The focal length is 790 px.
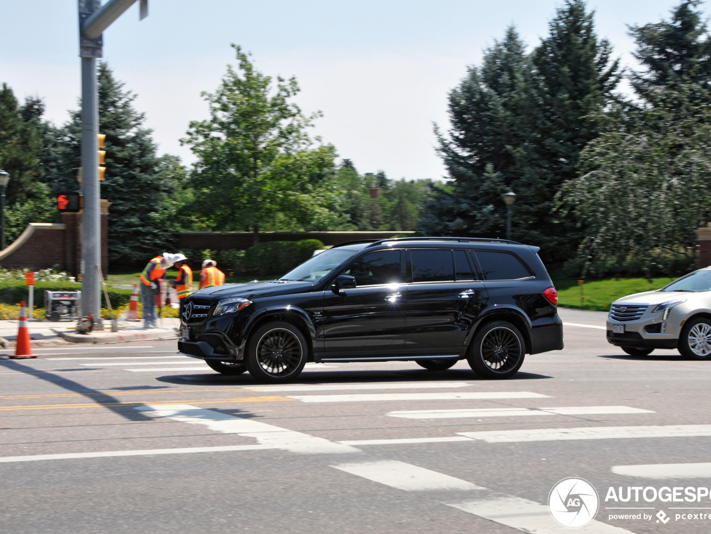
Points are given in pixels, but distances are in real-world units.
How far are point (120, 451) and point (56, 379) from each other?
4622mm

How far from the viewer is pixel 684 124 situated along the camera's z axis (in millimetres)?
34562

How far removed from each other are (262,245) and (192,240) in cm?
632

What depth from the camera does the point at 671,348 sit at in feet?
47.3

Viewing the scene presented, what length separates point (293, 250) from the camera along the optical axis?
1621 inches

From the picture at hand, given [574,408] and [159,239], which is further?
[159,239]

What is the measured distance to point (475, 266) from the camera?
1099 cm

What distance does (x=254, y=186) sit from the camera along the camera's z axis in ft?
138

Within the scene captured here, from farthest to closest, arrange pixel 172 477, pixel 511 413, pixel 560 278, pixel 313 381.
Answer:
1. pixel 560 278
2. pixel 313 381
3. pixel 511 413
4. pixel 172 477

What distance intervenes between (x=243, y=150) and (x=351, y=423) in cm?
3645

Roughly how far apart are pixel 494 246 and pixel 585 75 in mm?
31647

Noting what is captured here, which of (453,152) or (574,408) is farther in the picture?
(453,152)

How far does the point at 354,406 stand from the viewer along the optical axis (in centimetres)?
835

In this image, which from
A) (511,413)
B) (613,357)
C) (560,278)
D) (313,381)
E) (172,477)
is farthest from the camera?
(560,278)

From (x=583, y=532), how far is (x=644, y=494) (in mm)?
967

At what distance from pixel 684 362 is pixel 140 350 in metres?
9.81

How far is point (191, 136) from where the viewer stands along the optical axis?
1704 inches

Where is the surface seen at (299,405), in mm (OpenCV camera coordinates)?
(-589, 1442, 8233)

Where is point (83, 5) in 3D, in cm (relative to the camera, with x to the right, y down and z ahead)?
(-544, -521, 1571)

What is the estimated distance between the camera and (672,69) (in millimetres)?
46700

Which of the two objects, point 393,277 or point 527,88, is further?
point 527,88

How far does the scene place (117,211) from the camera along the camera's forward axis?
44.5 meters

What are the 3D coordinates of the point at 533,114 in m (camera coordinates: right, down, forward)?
(8.95, -7.67, 40.03)
